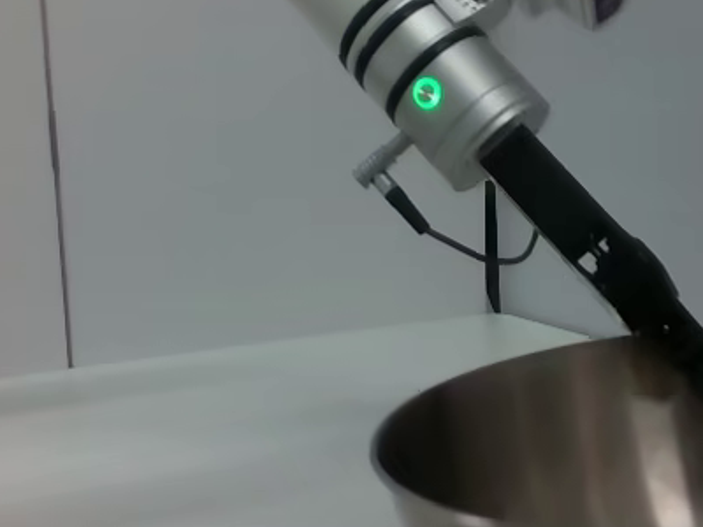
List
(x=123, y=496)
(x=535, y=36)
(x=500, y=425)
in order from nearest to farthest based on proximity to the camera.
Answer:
1. (x=500, y=425)
2. (x=123, y=496)
3. (x=535, y=36)

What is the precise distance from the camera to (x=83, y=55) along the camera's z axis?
2.842ft

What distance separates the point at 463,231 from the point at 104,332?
0.36 metres

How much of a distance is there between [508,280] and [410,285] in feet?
0.34

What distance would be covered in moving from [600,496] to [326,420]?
0.31 m

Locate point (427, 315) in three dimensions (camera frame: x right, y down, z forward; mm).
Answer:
(74, 50, 1028)

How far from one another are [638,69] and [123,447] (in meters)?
0.49

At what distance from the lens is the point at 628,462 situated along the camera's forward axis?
42.8cm

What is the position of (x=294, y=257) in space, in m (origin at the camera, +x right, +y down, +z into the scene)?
(-0.052, -0.006, 0.962)

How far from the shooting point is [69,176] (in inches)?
34.40

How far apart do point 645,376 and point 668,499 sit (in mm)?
49

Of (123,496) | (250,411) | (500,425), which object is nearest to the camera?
(500,425)

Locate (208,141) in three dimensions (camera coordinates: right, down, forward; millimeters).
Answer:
(-123, -105, 917)

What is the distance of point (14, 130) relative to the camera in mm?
854

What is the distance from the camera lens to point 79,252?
2.904 feet

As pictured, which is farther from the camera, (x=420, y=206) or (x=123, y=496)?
(x=420, y=206)

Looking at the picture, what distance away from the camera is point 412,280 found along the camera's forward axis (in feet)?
3.33

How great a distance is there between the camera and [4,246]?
2.826 feet

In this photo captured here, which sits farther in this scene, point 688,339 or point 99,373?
point 99,373

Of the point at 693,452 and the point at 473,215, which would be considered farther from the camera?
the point at 473,215

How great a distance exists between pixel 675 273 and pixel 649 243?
36 millimetres

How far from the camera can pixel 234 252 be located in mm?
939

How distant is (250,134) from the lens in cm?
93.1
